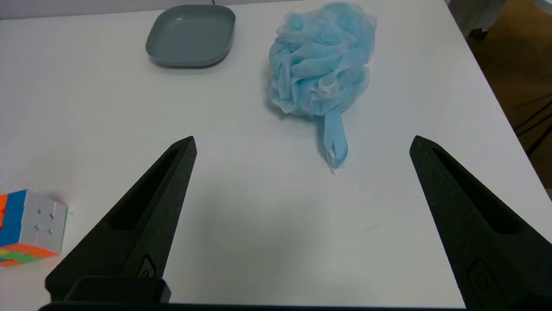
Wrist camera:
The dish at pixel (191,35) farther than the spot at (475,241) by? Around 38.0 cm.
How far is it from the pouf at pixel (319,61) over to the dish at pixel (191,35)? Around 26.4 cm.
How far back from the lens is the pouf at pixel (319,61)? Around 29.4 cm.
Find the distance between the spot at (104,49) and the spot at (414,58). Around 48.9 cm.
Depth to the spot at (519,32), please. Around 147.4 cm.
